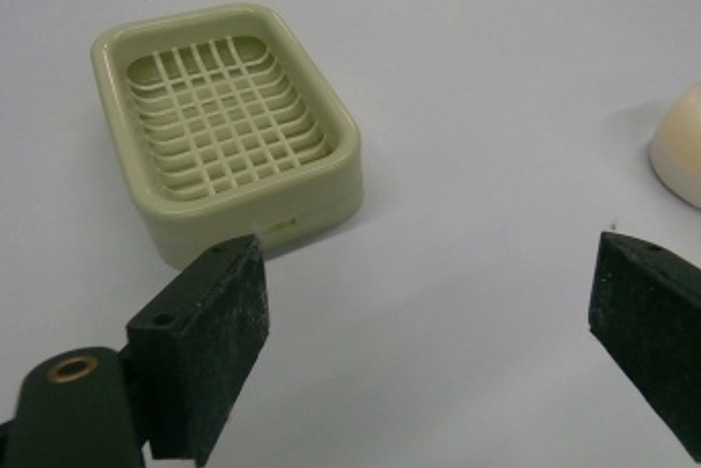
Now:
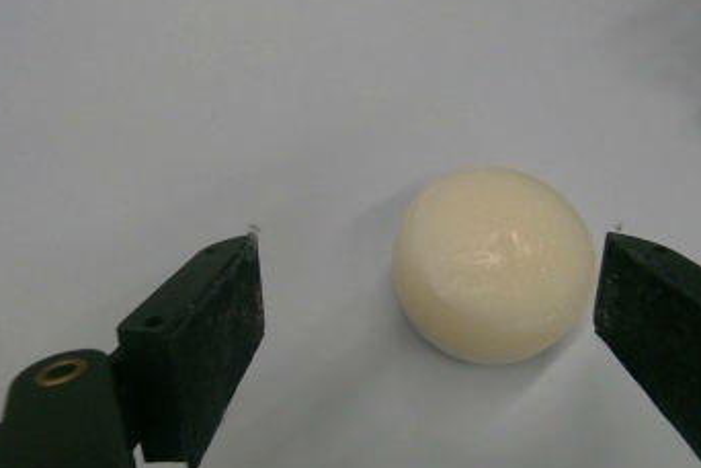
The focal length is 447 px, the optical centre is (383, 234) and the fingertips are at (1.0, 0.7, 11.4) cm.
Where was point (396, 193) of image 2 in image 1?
[640, 105]
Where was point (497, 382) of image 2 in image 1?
out of view
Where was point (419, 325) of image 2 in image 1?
[670, 178]
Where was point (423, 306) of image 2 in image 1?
[694, 151]
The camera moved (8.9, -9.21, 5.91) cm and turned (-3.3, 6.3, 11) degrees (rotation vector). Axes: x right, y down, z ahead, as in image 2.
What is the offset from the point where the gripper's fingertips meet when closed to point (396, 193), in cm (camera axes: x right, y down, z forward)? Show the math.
Match in image 1: (640, 105)
Lens distortion: small
Without the rotation = (640, 105) rotated by (3.3, -6.3, -11) degrees = (553, 43)
Shift in x = 553 − 396 = 157 px
Pixels from centre = 553 − 383 = 170 px
Depth = (focal length × move right − pixels from centre × move ahead) / shift = (447 × 8.9 − 170 × 5.91) / 157 = (3978.3 − 1004.7) / 157 = 2973.6 / 157 = 18.9 cm
Right of the camera = (x − centre x) × depth / focal length = (396 − 383) × 18.9 / 447 = 0.5 cm
Down from the camera = (y − centre y) × depth / focal length = (193 − 234) × 18.9 / 447 = -1.7 cm
Offset = (right, down, depth) − fingertips = (0.5, -1.7, 18.9) − (1.0, 0.7, 11.4) = (-0.5, -2.4, 7.5) cm
Between the fingers? no
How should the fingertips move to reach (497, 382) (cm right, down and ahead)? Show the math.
Match in image 1: out of view, so can't triangulate
Estimated depth ≈ 15.3 cm
Right of the camera = (x − centre x) × depth / focal length = (497 − 383) × 15.3 / 447 = 3.9 cm
Down from the camera = (y − centre y) × depth / focal length = (382 − 234) × 15.3 / 447 = 5.1 cm
Offset = (right, down, depth) − fingertips = (3.9, 5.1, 15.3) − (1.0, 0.7, 11.4) = (2.9, 4.4, 3.9) cm
Between the fingers? no
